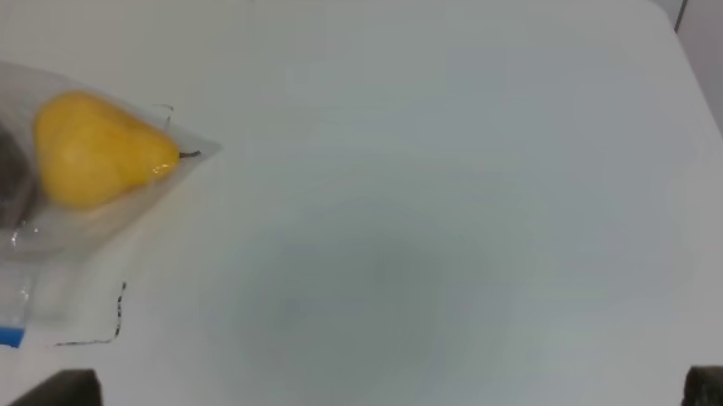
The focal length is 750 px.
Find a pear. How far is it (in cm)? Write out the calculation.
Location: (96, 148)
Endpoints: (38, 169), (143, 121)
Span in the image = sqrt((143 - 38)**2 + (169 - 121)**2) = 115 px
Real span ~ 7.5 cm
Depth = focal length * real span / span in the image = 750 * 7.5 / 115 = 48.9 cm
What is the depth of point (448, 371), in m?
0.437
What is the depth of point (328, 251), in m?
0.501
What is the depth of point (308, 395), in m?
0.428
